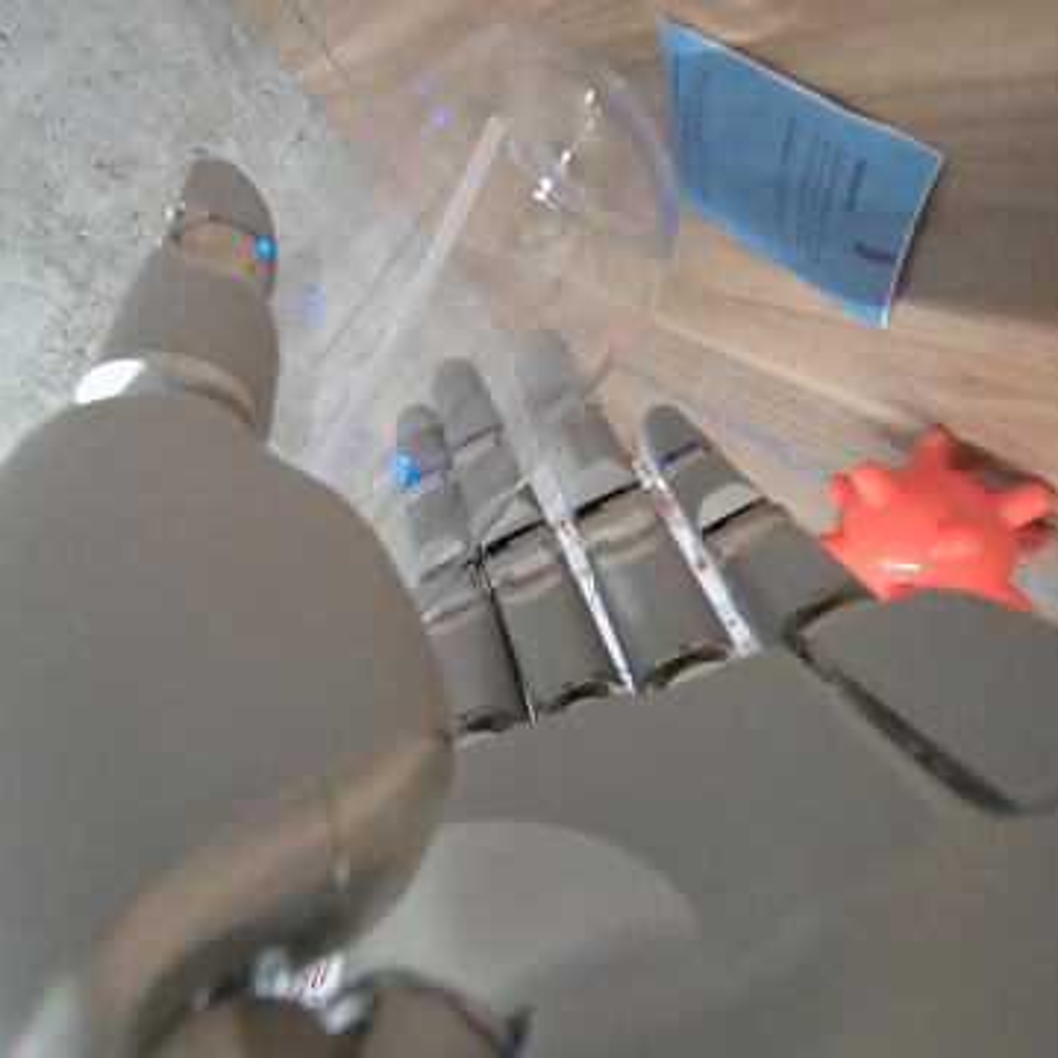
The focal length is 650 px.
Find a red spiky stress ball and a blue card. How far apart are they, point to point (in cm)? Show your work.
Red spiky stress ball: pixel (933, 530), depth ≈ 20.0 cm
Blue card: pixel (809, 177), depth ≈ 16.5 cm
Difference in the image plane ≈ 9.9 cm
Depth difference = 20.0 − 16.5 = 3.5 cm
Straight-line distance = √(difference in the image plane² + depth difference²) = √(9.9² + 3.5²) = 10.5 cm
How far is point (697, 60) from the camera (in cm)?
16.7
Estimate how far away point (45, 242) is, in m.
0.657
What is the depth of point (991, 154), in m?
0.126
